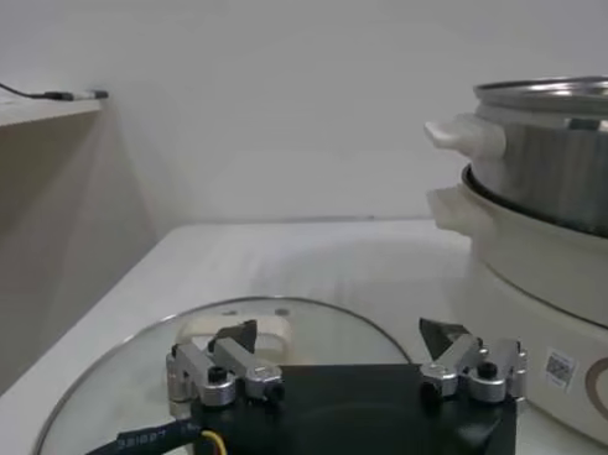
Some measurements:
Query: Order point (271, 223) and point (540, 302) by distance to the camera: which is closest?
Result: That would be point (540, 302).
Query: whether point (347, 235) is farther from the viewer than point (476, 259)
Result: yes
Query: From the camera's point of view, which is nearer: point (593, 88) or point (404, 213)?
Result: Point (593, 88) is closest.
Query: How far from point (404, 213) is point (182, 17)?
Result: Estimated: 46.0 centimetres.
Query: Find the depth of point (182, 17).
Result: About 61.6 centimetres from the camera.
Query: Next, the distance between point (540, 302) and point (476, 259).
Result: It's about 6.6 centimetres.
